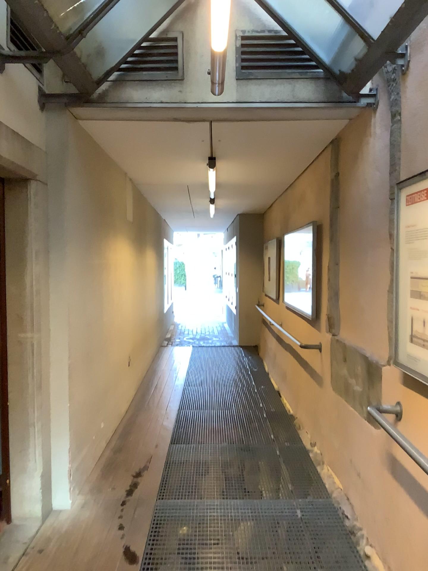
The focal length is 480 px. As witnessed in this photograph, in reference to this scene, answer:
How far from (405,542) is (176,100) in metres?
2.72

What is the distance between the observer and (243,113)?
9.98 feet

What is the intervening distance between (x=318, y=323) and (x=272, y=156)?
1.56 m

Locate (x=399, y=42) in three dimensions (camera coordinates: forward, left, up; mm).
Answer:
(2219, -857, 1123)

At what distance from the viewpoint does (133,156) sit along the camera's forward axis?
14.0 feet

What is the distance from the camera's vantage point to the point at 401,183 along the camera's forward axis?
2.24 meters

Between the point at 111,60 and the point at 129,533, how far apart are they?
2819 millimetres

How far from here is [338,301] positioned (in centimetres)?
379

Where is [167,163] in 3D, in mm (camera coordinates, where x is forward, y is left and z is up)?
(4539, 454, 1151)

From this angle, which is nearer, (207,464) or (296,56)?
(296,56)

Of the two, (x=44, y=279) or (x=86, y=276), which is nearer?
(x=44, y=279)

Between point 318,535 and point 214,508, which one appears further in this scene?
point 214,508

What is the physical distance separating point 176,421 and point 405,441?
3.13 m

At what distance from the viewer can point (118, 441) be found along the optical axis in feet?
13.9

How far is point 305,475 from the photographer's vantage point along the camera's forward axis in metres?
3.64

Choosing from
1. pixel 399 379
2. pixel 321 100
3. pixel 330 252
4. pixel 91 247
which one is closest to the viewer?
pixel 399 379

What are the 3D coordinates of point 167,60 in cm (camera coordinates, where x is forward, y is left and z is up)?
(303, 30, 142)

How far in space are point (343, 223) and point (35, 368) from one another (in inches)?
96.2

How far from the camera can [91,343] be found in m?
3.65

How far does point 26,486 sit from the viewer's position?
2924 millimetres

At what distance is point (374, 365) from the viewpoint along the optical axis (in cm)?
286

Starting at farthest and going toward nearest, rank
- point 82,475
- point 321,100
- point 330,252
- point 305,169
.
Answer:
point 305,169 → point 330,252 → point 82,475 → point 321,100

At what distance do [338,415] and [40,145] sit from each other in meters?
2.78
